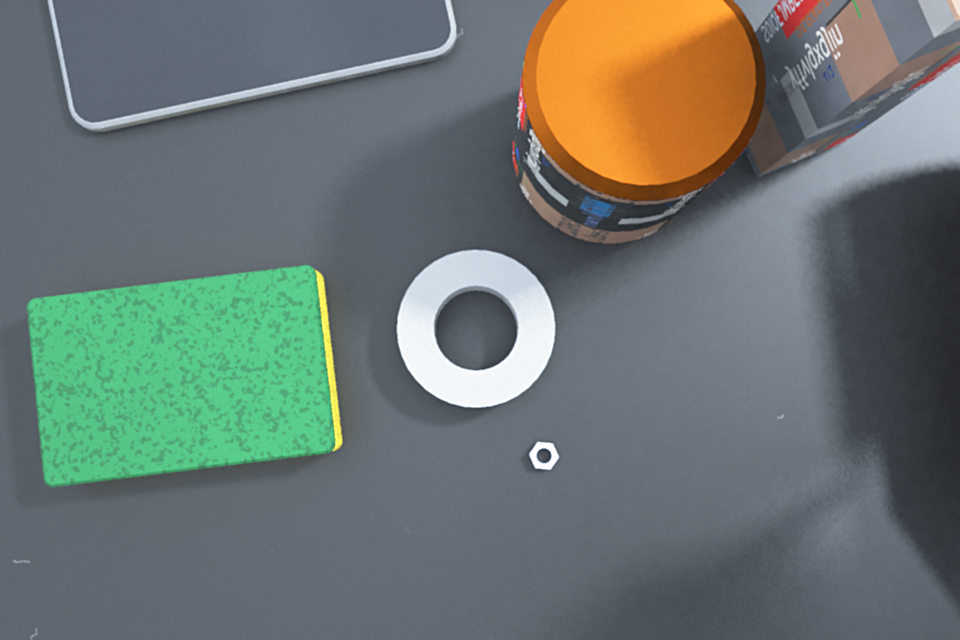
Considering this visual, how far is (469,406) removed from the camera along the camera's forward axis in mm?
435

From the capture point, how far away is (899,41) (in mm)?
298

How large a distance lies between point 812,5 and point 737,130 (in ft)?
0.136

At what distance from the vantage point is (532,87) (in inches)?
13.85

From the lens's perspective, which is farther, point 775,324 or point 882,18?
point 775,324

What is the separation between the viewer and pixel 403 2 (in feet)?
1.497

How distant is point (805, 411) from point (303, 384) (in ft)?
0.634

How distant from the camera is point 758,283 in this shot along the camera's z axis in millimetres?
457

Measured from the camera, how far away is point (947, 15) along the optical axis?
0.885 feet

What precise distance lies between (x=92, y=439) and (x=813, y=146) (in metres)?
0.285

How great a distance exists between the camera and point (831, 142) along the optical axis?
44.0 centimetres

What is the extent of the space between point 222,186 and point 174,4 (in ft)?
0.239

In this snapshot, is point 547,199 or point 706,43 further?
point 547,199

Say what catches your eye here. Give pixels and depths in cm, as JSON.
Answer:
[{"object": "nut", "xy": [548, 463], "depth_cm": 44.8}, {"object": "sponge", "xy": [183, 375], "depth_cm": 43.0}]

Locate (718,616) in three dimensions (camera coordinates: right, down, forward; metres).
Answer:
(0.092, 0.114, 0.449)

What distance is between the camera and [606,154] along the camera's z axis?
349 mm

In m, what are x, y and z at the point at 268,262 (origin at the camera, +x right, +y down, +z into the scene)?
(-0.083, -0.023, 0.458)

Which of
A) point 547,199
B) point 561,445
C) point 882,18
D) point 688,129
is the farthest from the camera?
point 561,445
